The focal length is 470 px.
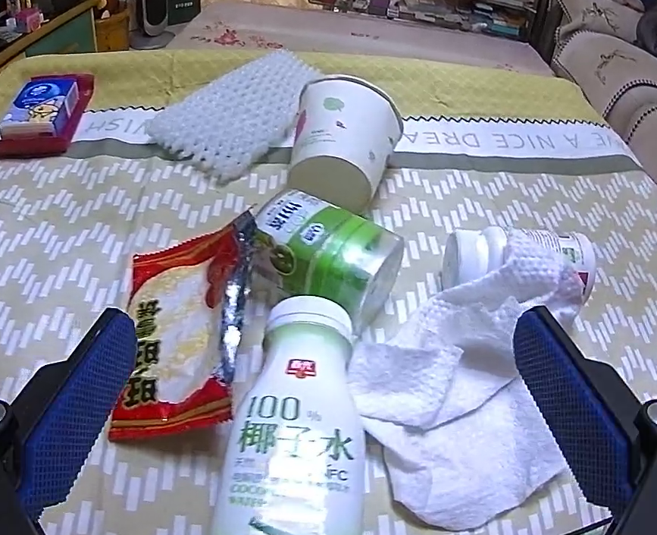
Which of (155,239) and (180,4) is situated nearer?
(155,239)

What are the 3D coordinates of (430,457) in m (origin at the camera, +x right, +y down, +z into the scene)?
(0.047, 0.090, 0.205)

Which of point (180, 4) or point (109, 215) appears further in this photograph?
point (180, 4)

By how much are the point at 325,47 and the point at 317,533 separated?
2.031m

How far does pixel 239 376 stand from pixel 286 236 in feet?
0.240

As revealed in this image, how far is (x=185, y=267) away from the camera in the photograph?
0.246 metres

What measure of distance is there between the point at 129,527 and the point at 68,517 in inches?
1.13

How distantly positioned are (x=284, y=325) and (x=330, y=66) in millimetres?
310

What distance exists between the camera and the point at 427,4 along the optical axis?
2245 millimetres

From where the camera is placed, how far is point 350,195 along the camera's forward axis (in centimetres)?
28.4

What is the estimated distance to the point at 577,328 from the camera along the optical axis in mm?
260

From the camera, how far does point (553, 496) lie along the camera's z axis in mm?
190

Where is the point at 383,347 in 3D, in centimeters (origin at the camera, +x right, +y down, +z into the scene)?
(2.6, 3.8, 22.1)

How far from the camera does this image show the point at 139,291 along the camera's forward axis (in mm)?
237

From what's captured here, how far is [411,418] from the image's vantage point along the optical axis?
0.213m

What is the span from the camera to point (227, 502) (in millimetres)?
139

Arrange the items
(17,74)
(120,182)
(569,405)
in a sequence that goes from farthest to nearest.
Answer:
(17,74) → (120,182) → (569,405)

